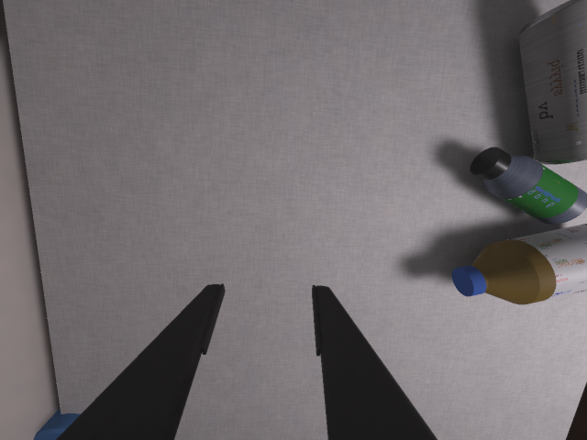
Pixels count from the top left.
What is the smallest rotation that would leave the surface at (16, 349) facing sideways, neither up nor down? 0°
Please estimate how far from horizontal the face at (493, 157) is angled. 89°
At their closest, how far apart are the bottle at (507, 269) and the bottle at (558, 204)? 8 millimetres
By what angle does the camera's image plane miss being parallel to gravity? 78°
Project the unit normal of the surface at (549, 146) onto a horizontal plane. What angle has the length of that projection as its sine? 83°
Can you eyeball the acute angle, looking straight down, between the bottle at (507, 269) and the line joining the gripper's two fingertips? 12°
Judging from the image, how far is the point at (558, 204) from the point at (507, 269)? 80 millimetres
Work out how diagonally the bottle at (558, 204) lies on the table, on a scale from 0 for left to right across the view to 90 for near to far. 27°
